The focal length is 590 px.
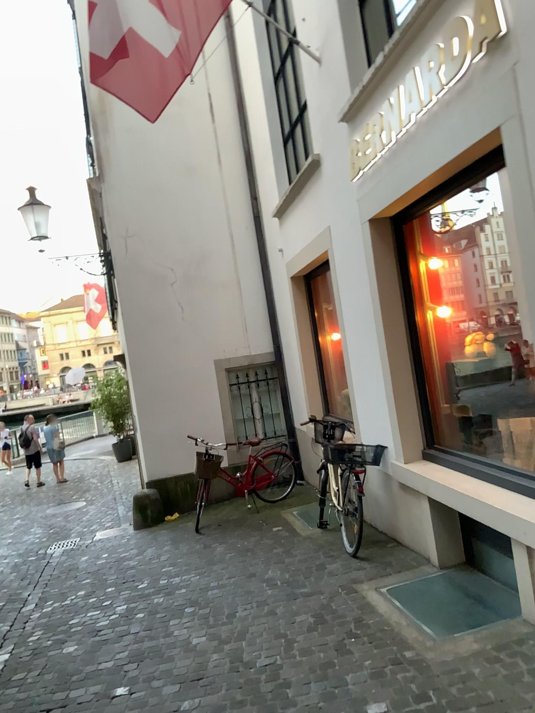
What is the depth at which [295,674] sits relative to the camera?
304cm

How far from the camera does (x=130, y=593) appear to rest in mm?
4926

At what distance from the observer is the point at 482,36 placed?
2.79 metres

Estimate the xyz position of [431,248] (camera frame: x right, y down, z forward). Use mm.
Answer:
(1259, -767, 4520)

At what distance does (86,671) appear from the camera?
363 centimetres

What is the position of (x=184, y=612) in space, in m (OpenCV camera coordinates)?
(-0.59, 1.88, 4.24)

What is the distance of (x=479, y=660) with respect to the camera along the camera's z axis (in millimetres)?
2848

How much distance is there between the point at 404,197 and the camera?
394cm

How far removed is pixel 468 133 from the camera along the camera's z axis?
10.1 ft

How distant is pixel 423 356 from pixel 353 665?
96.2 inches

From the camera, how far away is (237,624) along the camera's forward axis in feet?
12.6

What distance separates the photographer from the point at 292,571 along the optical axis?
4.73m

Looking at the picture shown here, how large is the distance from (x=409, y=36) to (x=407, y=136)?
1.83ft

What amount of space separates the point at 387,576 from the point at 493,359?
5.72 ft

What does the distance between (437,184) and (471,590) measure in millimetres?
2519

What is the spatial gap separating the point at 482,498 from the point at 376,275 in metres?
1.96

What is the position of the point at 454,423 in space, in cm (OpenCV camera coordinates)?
(149, 59, 471)
